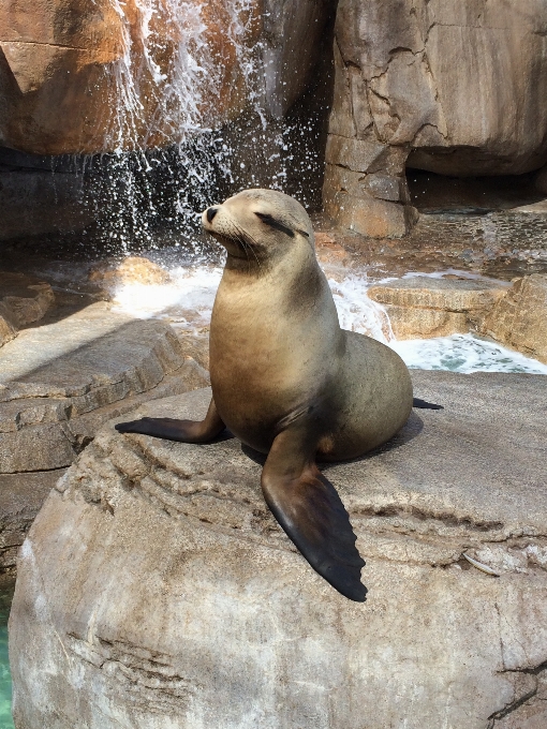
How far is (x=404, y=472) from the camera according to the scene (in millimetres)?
3033

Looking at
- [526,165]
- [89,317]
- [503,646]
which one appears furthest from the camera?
[526,165]

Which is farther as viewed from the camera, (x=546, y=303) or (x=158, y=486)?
(x=546, y=303)

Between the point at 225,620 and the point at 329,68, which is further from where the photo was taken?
the point at 329,68

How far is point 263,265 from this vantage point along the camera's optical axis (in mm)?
2861

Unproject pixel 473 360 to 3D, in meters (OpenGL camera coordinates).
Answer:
(1.59, 0.03, -6.83)

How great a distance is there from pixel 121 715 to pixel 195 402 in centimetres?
138

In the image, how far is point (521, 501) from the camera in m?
2.89

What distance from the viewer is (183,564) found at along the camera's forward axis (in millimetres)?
2732

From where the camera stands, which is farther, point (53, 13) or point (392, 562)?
point (53, 13)

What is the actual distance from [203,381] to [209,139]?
448 cm

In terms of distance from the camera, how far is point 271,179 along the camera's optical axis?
9953mm

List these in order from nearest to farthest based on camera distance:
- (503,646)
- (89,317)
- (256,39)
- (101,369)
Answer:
1. (503,646)
2. (101,369)
3. (89,317)
4. (256,39)

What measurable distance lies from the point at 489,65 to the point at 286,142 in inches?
93.8

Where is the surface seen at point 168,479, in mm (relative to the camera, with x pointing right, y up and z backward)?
(-360, -397, -2957)

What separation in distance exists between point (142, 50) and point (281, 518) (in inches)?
222

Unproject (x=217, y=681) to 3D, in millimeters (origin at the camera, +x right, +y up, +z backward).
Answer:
(-171, -963, -2607)

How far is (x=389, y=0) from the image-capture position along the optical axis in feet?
28.7

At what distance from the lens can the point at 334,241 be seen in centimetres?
894

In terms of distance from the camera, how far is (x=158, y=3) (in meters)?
7.29

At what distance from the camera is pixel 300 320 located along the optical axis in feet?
9.53

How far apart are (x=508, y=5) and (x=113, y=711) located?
8452mm

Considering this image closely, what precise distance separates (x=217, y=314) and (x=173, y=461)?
0.55 m
